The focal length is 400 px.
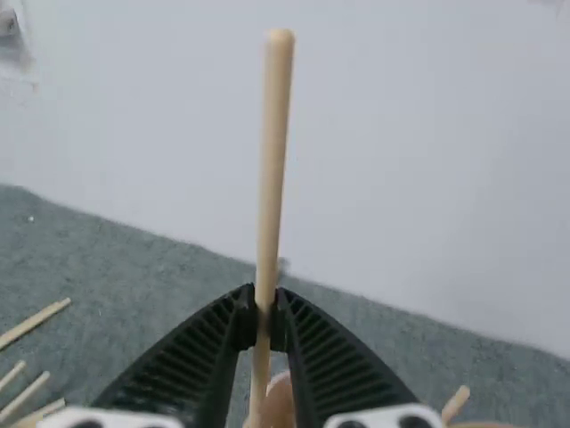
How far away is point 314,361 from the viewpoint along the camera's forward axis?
0.093 meters

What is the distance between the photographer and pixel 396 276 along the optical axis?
0.478 metres

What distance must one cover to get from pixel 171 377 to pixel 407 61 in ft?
1.134

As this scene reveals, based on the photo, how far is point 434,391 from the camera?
0.366 metres

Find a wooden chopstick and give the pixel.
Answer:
(272, 160)

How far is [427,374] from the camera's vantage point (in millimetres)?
380

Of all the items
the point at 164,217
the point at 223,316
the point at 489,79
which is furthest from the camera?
the point at 164,217

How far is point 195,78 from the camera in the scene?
435 mm

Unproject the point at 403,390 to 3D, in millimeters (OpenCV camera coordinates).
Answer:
(22, 36, 82)

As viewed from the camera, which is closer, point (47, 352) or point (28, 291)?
point (47, 352)

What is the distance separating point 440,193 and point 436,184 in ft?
0.034

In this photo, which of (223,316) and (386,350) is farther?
(386,350)

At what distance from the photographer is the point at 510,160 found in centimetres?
37.0

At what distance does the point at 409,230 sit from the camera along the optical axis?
1.452 feet

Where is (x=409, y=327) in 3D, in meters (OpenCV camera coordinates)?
(0.122, 0.120, 0.426)

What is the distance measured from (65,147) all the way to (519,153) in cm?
55.6

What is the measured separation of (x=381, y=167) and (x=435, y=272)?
14.1cm

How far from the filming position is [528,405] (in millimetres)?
363
